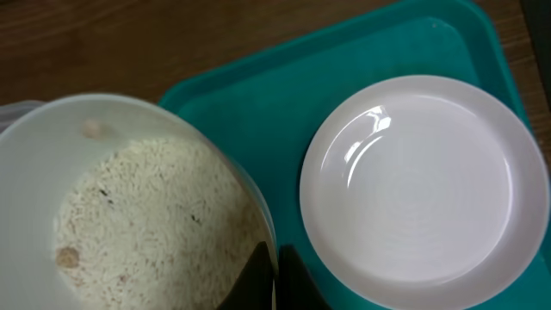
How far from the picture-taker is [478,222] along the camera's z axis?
22.9 centimetres

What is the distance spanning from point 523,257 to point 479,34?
0.178 m

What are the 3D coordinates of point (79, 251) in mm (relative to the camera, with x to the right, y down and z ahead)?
(-90, 43, 126)

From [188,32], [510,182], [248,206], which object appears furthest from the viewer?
[188,32]

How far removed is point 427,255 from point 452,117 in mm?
118

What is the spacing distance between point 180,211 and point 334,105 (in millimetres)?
172

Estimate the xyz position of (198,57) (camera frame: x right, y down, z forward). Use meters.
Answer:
(-0.075, -0.094, 0.267)

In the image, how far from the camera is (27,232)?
116mm

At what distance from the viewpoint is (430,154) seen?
23.6 cm

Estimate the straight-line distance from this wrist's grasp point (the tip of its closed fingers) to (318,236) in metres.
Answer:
0.146

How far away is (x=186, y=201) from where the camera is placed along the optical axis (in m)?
0.124

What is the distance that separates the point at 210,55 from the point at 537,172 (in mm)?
289

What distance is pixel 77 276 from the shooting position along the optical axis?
0.125 metres

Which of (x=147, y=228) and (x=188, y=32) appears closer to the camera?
(x=147, y=228)

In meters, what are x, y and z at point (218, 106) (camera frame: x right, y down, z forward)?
(-0.055, -0.046, 0.262)

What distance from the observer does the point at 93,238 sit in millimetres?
127

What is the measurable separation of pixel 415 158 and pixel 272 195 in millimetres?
128

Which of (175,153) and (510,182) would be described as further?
(510,182)

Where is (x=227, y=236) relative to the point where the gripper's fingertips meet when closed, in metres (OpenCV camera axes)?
(-0.020, 0.001, 0.026)

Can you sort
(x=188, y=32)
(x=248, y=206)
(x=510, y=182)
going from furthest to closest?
(x=188, y=32) > (x=510, y=182) > (x=248, y=206)

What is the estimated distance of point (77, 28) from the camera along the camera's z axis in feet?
0.934

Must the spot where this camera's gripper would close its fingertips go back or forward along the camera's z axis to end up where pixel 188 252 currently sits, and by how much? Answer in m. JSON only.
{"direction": "forward", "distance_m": 0.028}

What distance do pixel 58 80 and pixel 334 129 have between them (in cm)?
28.5

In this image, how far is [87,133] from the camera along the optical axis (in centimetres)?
11.7

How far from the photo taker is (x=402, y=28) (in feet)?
0.797

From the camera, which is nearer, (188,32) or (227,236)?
(227,236)

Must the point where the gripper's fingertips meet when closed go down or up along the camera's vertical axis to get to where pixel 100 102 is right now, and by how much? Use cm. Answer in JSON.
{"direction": "up", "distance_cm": 5.5}
